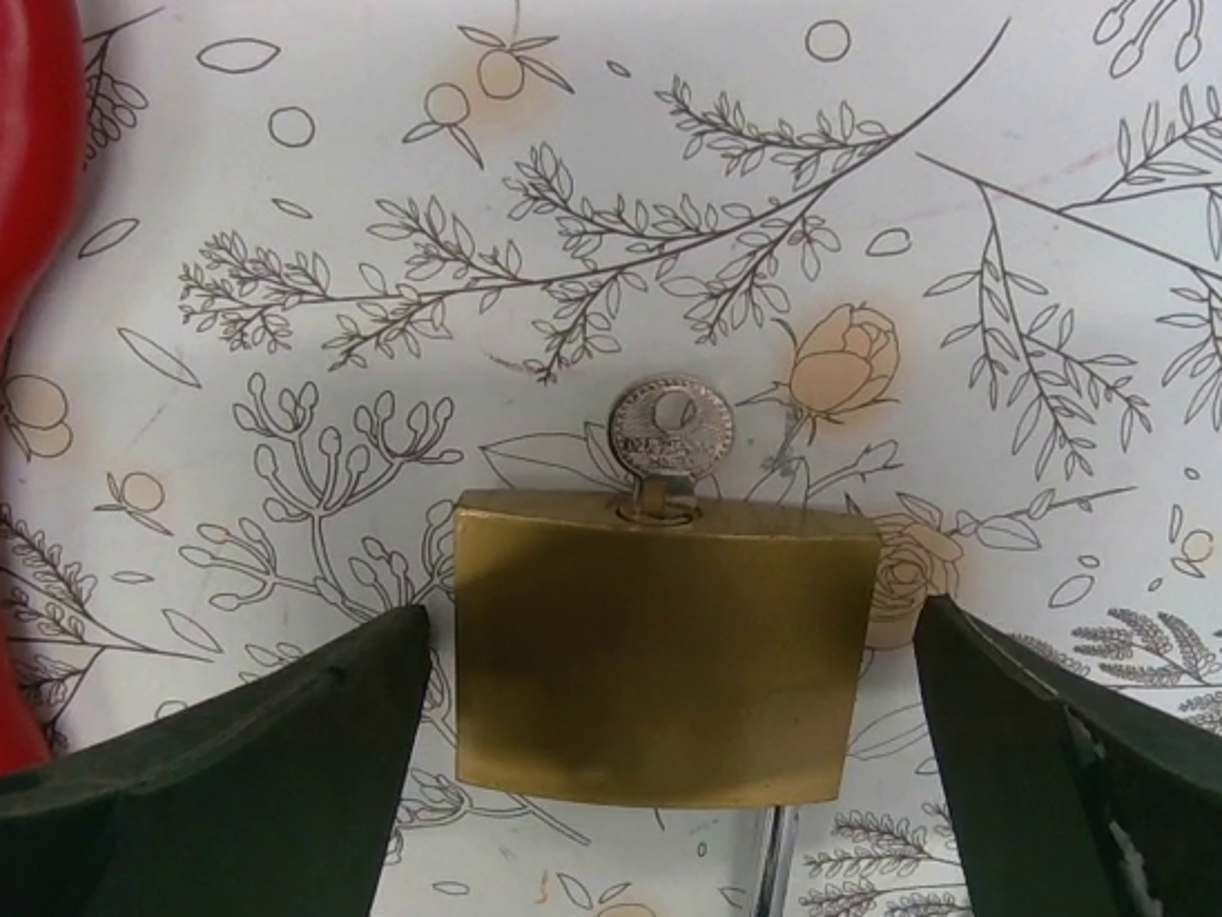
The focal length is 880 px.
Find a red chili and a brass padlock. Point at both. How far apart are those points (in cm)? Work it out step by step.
Red chili: pixel (23, 27), depth ~ 10.9 cm
Brass padlock: pixel (663, 641), depth ~ 13.8 cm
Offset in the image plane ~ 11.3 cm
Depth offset = 13.8 - 10.9 = 2.9 cm
Distance = sqrt(offset in the image plane**2 + depth offset**2) = sqrt(11.3**2 + 2.9**2) = 11.7 cm
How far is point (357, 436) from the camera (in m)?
0.141
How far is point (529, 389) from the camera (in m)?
0.140
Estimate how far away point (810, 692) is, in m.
0.144
